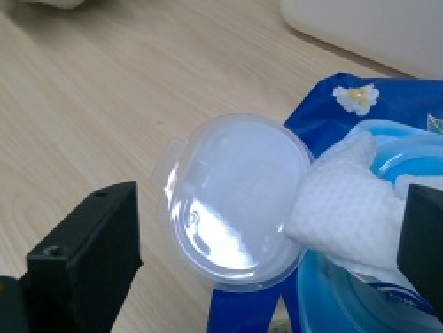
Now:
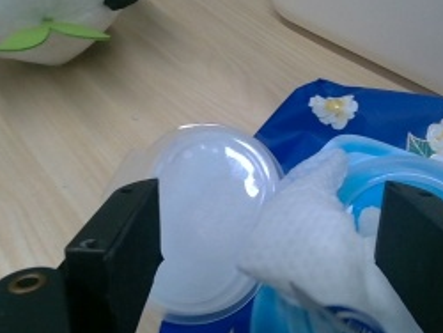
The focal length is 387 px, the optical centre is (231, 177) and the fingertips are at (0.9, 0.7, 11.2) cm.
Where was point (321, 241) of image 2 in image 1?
[363, 204]
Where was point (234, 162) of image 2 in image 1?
[268, 146]
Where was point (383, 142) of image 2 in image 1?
[405, 124]
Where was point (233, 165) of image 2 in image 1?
[267, 150]
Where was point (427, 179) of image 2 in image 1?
out of view
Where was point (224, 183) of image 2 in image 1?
[260, 166]
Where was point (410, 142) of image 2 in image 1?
[430, 123]
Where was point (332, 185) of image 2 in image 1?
[365, 161]
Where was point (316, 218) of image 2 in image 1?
[356, 185]
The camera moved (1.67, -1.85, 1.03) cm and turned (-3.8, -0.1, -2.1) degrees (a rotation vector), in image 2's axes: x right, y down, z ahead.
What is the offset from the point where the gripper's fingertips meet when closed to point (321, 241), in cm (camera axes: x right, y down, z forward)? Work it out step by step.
In image 1: (363, 204)
Lens distortion: small
With the camera's turn undone = (363, 204) rotated by (3.8, 0.1, 2.1) degrees = (363, 183)
Disparity in y = 183 - 241 = -58 px
Pixels from centre = 183 - 177 = 6 px
Depth = (focal length * move down - pixels from centre * move ahead) / disparity = (387 * (-1.85) - 6 * 1.03) / (-58) = (-715.95 - 6.18) / (-58) = -722.13 / (-58) = 12.5 cm
Right of the camera = (x - centre x) * depth / focal length = (321 - 231) * 12.5 / 387 = 2.9 cm
Down from the camera = (y - centre y) * depth / focal length = (241 - 177) * 12.5 / 387 = 2.1 cm
Offset = (right, down, depth) - fingertips = (2.9, 2.1, 12.5) - (0.9, 0.7, 11.2) = (2.0, 1.4, 1.3) cm
Between the fingers? maybe
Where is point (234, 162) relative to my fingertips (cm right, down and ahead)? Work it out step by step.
In image 1: (268, 146)
Lens distortion: small
With the camera's turn undone = (268, 146) rotated by (3.8, 0.1, 2.1) degrees = (271, 121)
Disparity in y = 121 - 162 = -41 px
Pixels from centre = 121 - 177 = -56 px
Depth = (focal length * move down - pixels from centre * move ahead) / disparity = (387 * (-1.85) - (-56) * 1.03) / (-41) = (-715.95 - (-57.68)) / (-41) = -658.27 / (-41) = 16.1 cm
Right of the camera = (x - centre x) * depth / focal length = (234 - 231) * 16.1 / 387 = 0.1 cm
Down from the camera = (y - centre y) * depth / focal length = (162 - 177) * 16.1 / 387 = -0.6 cm
Offset = (right, down, depth) - fingertips = (0.1, -0.6, 16.1) - (0.9, 0.7, 11.2) = (-0.8, -1.3, 4.9) cm
Between the fingers? no
